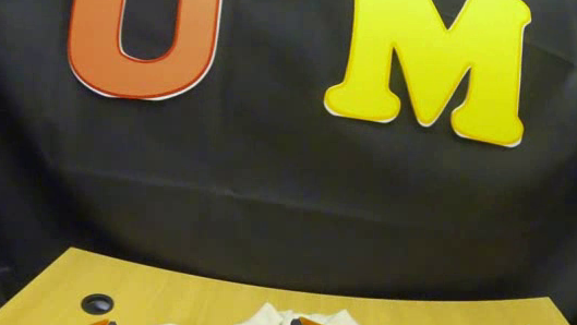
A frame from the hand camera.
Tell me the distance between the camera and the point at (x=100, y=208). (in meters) The depth is 0.567 metres.
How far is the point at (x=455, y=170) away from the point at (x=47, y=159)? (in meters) That's roughly 0.744 metres.
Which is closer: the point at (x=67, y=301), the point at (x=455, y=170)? The closer one is the point at (x=67, y=301).
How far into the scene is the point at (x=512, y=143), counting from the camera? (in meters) I'd say 0.539 metres.
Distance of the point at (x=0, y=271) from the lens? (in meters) It's about 0.609 metres away.
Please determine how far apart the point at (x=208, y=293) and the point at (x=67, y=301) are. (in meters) Straight line: 0.244 metres.
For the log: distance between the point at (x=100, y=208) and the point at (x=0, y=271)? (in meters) I get 0.423 metres.
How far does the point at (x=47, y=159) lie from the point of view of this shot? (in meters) Roughly 0.539 metres from the viewpoint.
